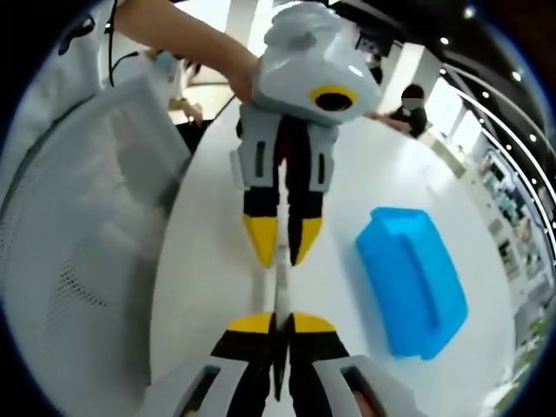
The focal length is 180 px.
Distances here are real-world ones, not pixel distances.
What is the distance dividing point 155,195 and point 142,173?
0.109ft

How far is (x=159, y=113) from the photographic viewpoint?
0.574 feet

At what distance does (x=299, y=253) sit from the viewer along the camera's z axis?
6.48 inches

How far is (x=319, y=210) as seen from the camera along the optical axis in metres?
0.161

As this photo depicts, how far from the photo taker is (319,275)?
18.4 cm

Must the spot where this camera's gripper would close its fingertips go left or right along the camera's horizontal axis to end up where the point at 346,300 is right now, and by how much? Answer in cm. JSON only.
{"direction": "right", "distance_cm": 6.5}

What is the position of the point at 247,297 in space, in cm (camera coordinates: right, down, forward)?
(-3.0, 6.9, 15.6)

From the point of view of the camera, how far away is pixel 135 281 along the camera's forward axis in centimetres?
13.6

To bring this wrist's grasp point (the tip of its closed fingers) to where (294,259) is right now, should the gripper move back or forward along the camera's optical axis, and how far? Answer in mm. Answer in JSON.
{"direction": "forward", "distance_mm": 44}

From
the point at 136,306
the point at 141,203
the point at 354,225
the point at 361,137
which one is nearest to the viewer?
the point at 136,306

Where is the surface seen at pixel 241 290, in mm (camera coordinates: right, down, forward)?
(-36, 63, 158)

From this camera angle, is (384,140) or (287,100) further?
(384,140)

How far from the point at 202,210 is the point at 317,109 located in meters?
0.162

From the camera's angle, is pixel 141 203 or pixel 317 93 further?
pixel 141 203

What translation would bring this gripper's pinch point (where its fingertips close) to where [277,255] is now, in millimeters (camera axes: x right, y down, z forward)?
(-7, -28, 55)

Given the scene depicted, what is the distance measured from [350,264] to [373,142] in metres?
0.444

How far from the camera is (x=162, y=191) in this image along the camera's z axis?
0.200 meters

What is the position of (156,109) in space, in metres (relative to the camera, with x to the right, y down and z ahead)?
(-0.163, -0.149, 0.168)

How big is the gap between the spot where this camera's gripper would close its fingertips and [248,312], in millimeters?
43

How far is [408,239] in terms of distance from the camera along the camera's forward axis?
0.766ft

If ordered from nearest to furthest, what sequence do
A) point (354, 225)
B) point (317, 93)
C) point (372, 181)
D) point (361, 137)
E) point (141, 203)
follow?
point (317, 93)
point (141, 203)
point (354, 225)
point (372, 181)
point (361, 137)

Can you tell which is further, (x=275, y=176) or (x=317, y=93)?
(x=275, y=176)

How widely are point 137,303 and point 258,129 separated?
0.634 feet

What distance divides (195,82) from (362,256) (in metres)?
4.303

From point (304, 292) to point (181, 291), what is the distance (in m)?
0.118

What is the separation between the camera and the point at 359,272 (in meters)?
0.195

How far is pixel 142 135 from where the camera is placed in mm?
163
